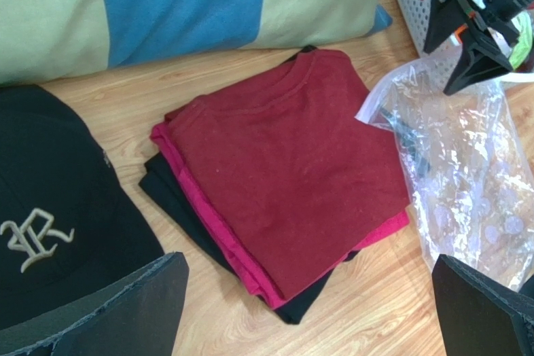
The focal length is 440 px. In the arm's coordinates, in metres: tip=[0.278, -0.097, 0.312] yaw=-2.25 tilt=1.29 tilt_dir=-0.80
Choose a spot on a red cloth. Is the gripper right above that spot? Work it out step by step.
Red cloth: at (295, 170)
Spot straight below the gripper: (185, 344)
Error right in the image ≈ 0.088 m
Error up in the image ≈ 0.180 m
Image right, in the arm's axes = (cos(yaw), sin(yaw)) = (cos(-2.25), sin(-2.25)) = (-0.628, -0.778)
Image up, in the arm's axes = (-sin(yaw), cos(yaw)) = (0.778, -0.628)
Move = error right × image right + error up × image up = 0.088 × (-0.628, -0.778) + 0.180 × (0.778, -0.628) = (0.085, -0.182) m
Target = tip + move = (0.278, -0.097) + (0.085, -0.182) = (0.363, -0.279) m
Distance to move = √(0.085² + (-0.182)²) = 0.201 m
Lined up (within 0.02 m)? 0.201 ≥ 0.02, so no
